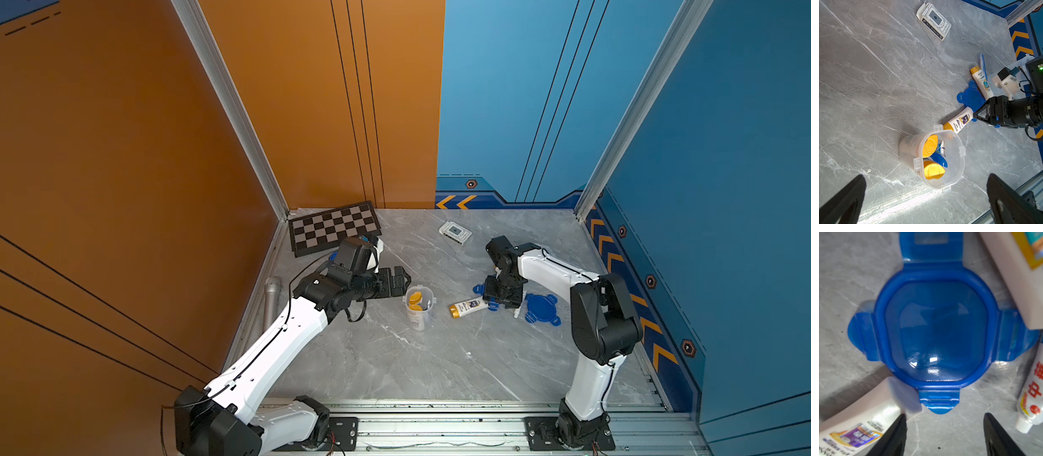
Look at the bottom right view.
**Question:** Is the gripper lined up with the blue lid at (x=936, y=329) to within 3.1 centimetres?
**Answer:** nope

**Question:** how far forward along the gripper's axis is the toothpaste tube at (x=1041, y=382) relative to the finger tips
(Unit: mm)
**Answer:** 8 millimetres

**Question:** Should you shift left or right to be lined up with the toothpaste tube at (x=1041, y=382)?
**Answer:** right

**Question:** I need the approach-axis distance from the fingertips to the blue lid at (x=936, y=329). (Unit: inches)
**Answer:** 1.0 inches

